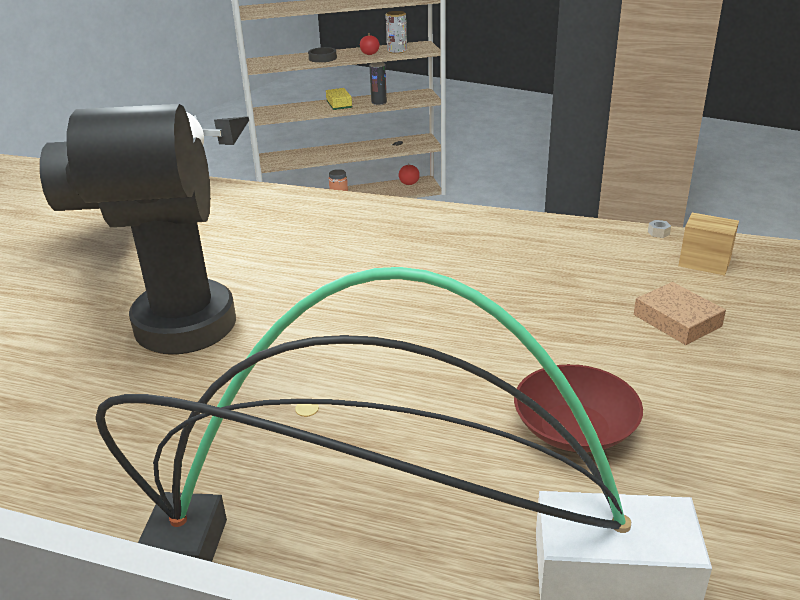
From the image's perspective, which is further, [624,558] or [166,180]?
[166,180]

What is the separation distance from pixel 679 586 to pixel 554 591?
0.295ft

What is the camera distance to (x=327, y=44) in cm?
432.0

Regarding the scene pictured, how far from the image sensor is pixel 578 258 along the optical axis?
104.8 centimetres

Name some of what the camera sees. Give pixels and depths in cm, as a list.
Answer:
- bowl (597, 398): 79.1 cm
- nut (659, 228): 108.3 cm

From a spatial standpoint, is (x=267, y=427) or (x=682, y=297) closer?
(x=267, y=427)

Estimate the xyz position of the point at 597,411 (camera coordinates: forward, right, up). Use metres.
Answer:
(0.784, 0.194, -0.110)

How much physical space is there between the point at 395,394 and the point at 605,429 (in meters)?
0.21

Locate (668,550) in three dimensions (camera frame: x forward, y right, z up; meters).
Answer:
(0.579, 0.195, -0.182)

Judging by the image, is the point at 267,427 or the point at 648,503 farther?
the point at 648,503

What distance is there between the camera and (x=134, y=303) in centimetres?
92.3

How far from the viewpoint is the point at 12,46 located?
2844mm

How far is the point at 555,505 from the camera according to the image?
61.9 cm

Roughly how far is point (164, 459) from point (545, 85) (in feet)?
11.03

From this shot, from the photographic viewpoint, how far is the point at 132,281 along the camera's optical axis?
103.5 centimetres

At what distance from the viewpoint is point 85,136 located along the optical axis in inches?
28.66

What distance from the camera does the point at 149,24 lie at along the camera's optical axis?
3333 mm

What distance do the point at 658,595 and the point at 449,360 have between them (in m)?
0.24
